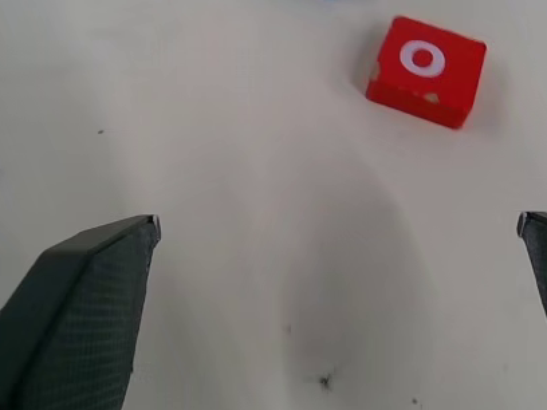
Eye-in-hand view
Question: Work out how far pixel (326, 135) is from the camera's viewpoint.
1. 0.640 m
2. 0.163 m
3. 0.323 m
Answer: 2. 0.163 m

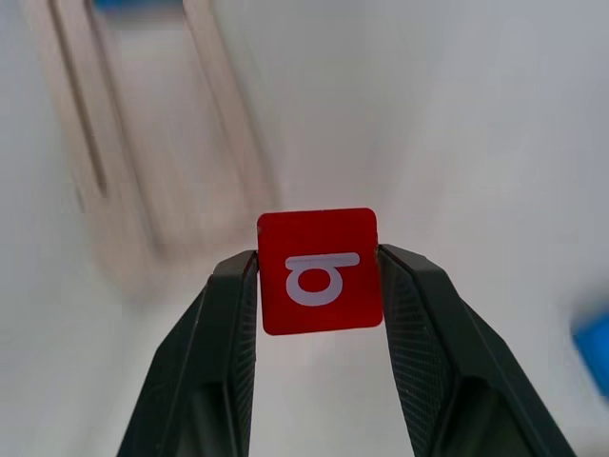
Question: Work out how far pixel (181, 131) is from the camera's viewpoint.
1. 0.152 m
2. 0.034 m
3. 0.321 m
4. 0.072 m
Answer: 1. 0.152 m

